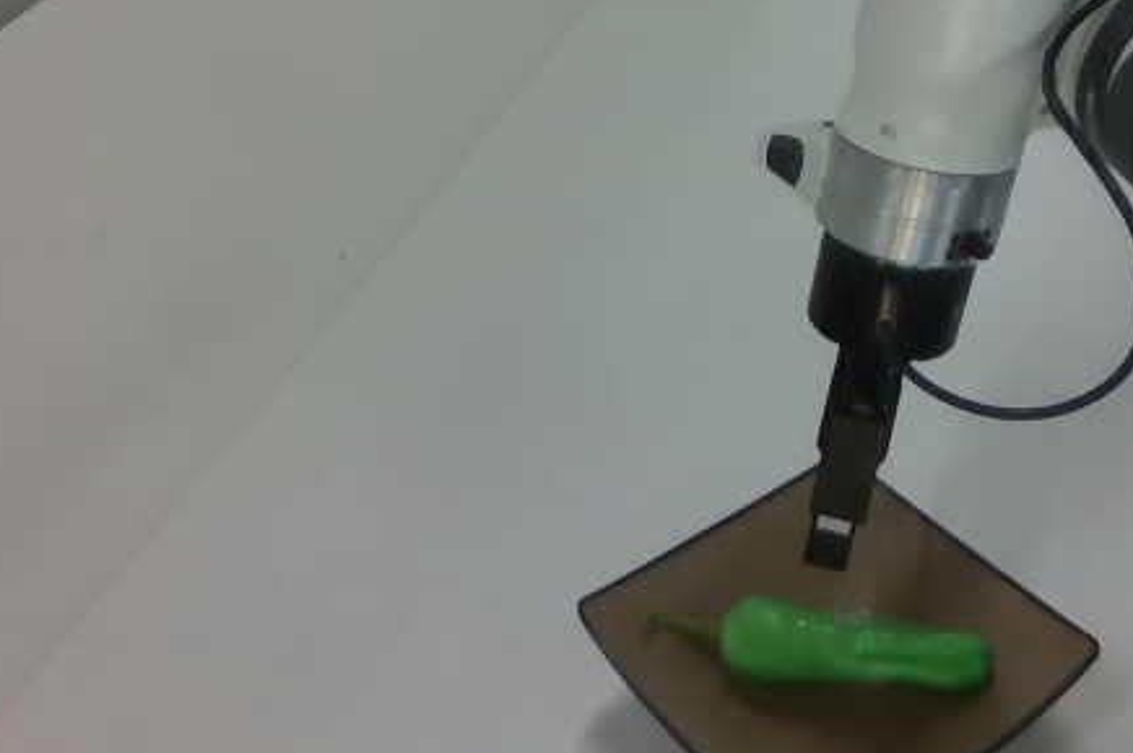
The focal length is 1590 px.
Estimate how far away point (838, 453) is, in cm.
73.1
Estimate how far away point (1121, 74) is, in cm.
66.1
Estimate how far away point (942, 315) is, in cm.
73.7
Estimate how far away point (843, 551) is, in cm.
77.8
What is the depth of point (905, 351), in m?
0.74
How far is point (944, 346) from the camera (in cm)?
75.0
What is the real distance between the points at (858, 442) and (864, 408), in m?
0.02
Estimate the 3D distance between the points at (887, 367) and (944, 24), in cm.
16.9
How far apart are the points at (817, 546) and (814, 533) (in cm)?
0.8
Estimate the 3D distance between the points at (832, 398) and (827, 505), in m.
0.06
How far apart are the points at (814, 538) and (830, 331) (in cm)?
10.4
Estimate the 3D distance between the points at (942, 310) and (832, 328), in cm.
5.1
